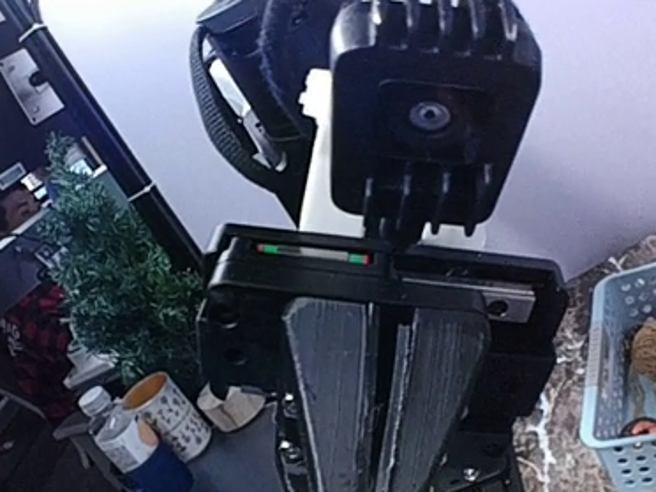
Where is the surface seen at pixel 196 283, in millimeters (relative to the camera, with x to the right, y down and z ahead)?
(-172, 49, 778)

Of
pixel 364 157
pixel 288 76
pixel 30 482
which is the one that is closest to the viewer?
pixel 364 157

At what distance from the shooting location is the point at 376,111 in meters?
0.10

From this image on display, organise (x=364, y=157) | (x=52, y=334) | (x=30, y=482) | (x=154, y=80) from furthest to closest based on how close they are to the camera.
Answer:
1. (x=30, y=482)
2. (x=52, y=334)
3. (x=154, y=80)
4. (x=364, y=157)

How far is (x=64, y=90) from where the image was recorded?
0.69 meters

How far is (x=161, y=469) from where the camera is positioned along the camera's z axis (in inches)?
28.81

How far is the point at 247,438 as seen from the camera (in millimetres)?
814

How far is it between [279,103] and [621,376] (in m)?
0.47

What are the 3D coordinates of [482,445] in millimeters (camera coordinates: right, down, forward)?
(49, 61, 177)

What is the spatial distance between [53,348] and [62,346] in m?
0.03

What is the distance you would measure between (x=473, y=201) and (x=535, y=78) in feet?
0.11

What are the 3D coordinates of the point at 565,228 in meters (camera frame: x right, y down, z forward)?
(0.312, -0.021, 0.754)

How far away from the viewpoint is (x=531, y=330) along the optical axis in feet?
0.54

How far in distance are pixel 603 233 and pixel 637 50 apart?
240 millimetres

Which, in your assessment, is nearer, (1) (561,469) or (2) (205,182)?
(1) (561,469)

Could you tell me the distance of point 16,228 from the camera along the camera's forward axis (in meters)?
0.80

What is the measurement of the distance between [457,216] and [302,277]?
0.146ft

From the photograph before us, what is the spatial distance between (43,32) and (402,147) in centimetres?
70.6

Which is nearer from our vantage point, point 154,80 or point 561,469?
point 561,469

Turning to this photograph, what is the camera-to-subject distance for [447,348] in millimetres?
137

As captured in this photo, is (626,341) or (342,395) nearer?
(342,395)

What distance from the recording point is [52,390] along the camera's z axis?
137.8cm

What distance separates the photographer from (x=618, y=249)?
0.76 metres
